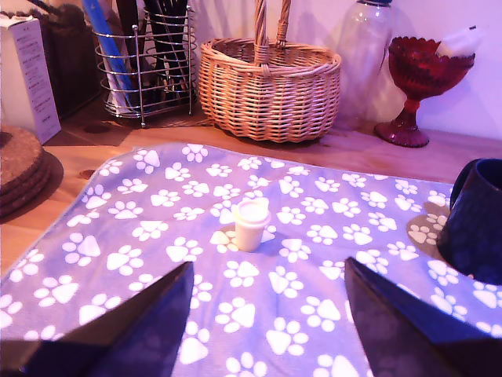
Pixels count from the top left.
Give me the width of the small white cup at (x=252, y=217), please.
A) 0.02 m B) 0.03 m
B
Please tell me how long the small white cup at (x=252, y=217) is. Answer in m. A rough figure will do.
0.05 m
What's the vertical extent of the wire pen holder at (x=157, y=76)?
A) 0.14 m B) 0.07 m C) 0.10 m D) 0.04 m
A
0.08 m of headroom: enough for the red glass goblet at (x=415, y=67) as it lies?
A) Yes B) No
B
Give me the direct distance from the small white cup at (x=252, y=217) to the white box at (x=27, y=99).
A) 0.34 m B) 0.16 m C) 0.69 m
A
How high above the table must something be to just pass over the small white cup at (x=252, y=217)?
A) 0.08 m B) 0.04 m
B
